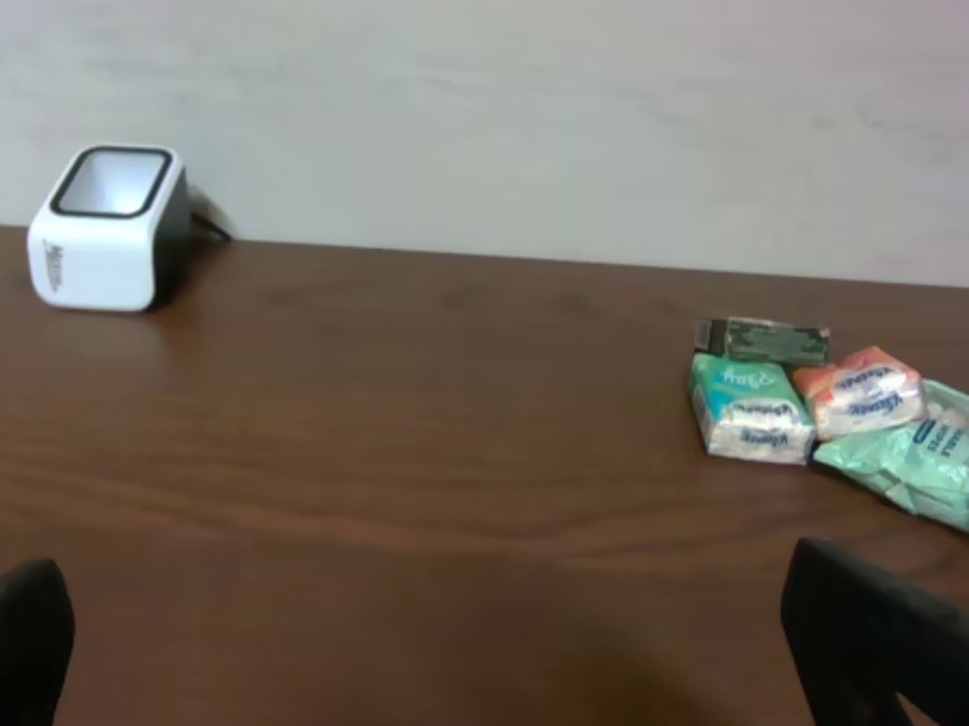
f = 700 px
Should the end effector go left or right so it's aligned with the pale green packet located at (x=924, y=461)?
The pale green packet located at (x=924, y=461)? right.
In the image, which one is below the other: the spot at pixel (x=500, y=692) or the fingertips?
In the image, the spot at pixel (x=500, y=692) is below the fingertips.
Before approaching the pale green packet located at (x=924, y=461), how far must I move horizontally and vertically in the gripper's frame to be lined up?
Move the gripper 257 mm to the right and 122 mm down.
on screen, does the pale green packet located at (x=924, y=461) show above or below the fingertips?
The pale green packet located at (x=924, y=461) appears above the fingertips in the picture.
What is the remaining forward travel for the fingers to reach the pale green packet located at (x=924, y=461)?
Looks like 227 mm.
